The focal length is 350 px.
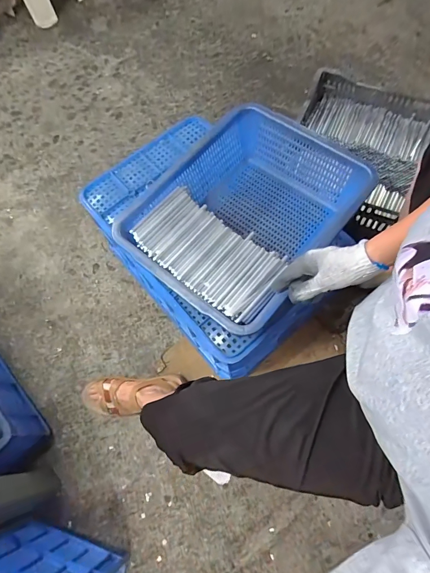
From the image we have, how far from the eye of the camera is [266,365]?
0.914 m

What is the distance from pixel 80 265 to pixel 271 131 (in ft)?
2.254

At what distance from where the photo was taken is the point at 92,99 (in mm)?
1431

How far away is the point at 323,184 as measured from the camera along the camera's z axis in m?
0.783

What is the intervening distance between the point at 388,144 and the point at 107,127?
3.221ft

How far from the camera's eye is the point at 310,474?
42.8 cm

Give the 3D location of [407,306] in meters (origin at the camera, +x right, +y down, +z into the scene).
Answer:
(0.162, 0.017, 0.293)

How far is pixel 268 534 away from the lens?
0.779m

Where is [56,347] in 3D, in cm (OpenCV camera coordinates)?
(-44.5, 17.0, 97.6)

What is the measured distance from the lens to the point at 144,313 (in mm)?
1006

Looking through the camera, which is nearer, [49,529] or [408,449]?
[408,449]

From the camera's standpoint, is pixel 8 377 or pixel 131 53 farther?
pixel 131 53

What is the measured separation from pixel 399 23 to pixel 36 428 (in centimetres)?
198.0

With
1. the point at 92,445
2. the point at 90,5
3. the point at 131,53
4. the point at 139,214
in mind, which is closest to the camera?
the point at 139,214

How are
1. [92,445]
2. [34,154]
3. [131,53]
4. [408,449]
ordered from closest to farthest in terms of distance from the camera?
[408,449] → [92,445] → [34,154] → [131,53]

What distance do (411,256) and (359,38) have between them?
1582 mm

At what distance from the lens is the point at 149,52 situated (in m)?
1.503

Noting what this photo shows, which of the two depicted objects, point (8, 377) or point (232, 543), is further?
point (8, 377)

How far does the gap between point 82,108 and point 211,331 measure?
1.170 meters

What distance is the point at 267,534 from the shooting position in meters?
0.779

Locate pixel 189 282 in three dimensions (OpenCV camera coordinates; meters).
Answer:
(-0.047, -0.007, 0.653)

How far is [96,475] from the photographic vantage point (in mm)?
845

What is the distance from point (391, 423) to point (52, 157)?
1380 mm
